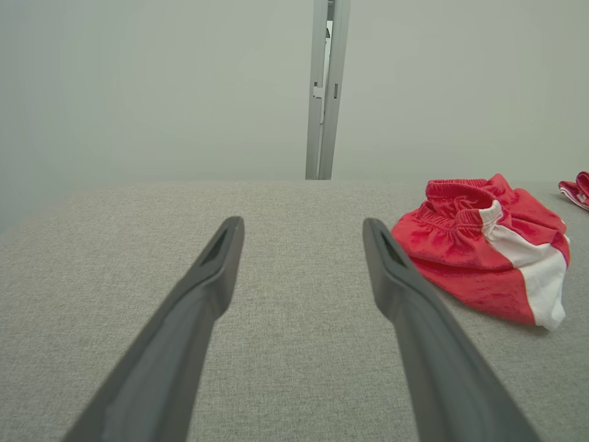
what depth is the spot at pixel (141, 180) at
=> 819 mm
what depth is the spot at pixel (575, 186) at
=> 486 mm
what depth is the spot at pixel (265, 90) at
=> 732 mm
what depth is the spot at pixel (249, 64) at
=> 698 mm
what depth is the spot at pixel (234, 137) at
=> 783 mm
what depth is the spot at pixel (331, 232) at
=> 368 mm
